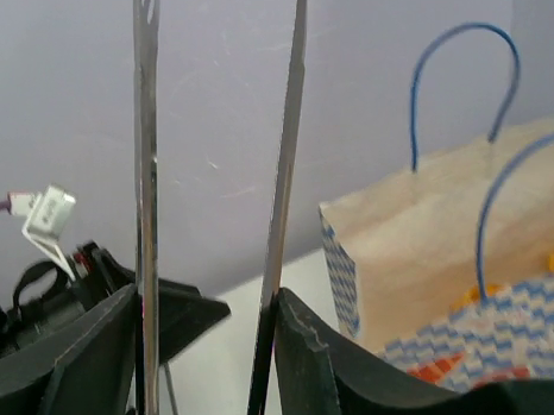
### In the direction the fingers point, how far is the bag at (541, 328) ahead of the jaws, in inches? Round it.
approximately 4 inches

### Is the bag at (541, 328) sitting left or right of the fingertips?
right

